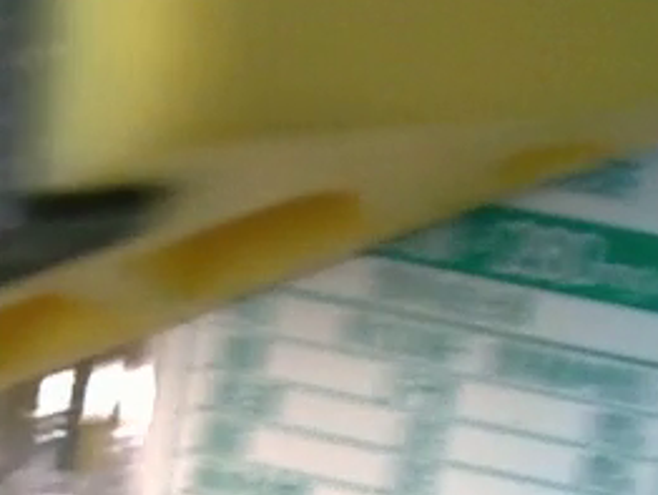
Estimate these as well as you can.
the point at (528, 428) observed depth:
60mm
sensor-to-point at (573, 79) distance:
43mm
viewer distance to the point at (573, 405):
60mm
camera range to the point at (393, 101):
37mm
Distance (the point at (134, 438), the point at (573, 405)):
26mm
